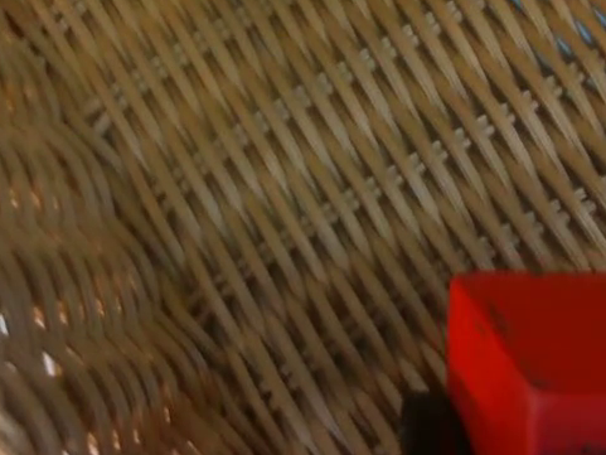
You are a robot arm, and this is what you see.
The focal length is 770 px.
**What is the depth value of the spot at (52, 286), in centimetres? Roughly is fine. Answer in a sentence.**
From where the picture was taken, the spot at (52, 286) is about 14 centimetres away.

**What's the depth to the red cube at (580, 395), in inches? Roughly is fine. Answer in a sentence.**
Along the camera's viewing axis, the red cube at (580, 395) is 3 inches out.

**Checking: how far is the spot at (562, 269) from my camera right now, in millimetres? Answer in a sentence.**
The estimated depth of the spot at (562, 269) from the camera is 154 millimetres.

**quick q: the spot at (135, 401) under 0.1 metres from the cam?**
no

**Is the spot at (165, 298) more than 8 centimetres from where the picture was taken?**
yes

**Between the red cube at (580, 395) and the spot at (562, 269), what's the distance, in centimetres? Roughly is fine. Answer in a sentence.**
The spot at (562, 269) lies at a distance from the red cube at (580, 395) of about 8 centimetres.

